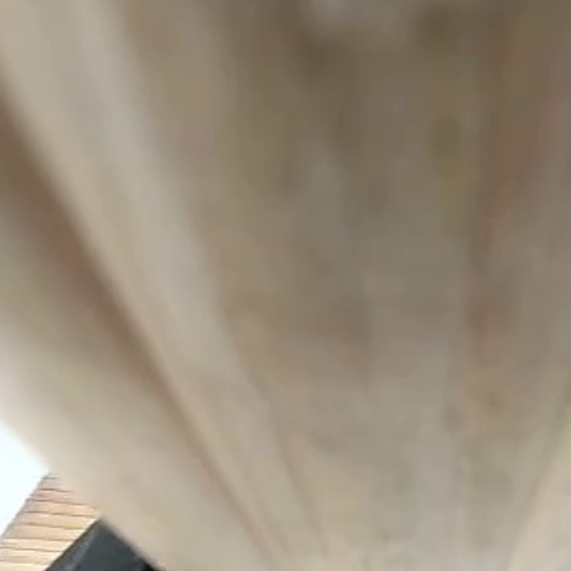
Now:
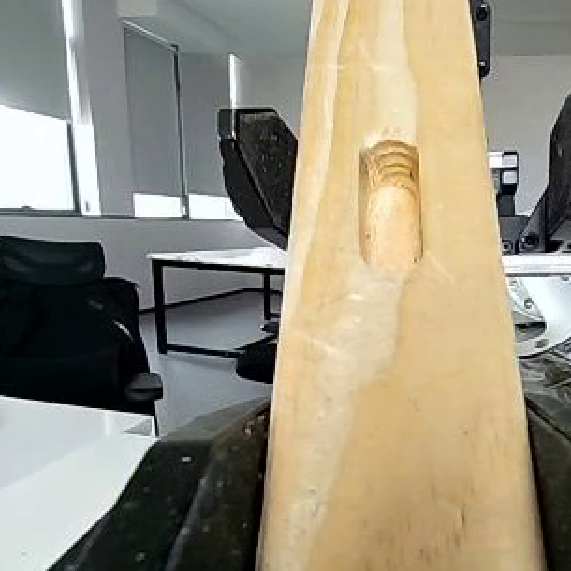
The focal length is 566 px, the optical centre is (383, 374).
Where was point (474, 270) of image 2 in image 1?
moved
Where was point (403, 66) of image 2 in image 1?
out of view
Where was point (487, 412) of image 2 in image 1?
moved
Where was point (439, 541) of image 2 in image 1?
moved
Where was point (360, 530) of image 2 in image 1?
moved
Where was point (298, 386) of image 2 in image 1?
moved
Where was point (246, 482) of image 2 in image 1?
on the gripper
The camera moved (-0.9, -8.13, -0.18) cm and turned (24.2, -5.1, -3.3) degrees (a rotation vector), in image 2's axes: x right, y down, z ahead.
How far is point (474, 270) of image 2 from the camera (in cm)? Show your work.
Match in image 1: it moved, so can't triangulate
Depth ≈ 8.4 cm
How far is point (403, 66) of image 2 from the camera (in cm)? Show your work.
Match in image 1: out of view, so can't triangulate
Depth ≈ 10.5 cm
